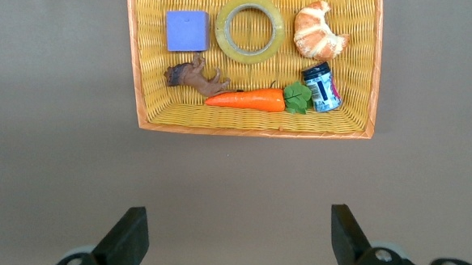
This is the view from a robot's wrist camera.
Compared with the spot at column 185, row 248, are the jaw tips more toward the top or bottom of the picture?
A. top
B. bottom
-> A
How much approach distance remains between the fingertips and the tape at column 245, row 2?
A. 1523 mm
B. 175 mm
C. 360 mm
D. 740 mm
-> C
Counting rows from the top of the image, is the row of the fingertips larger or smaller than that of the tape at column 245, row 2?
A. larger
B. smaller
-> A
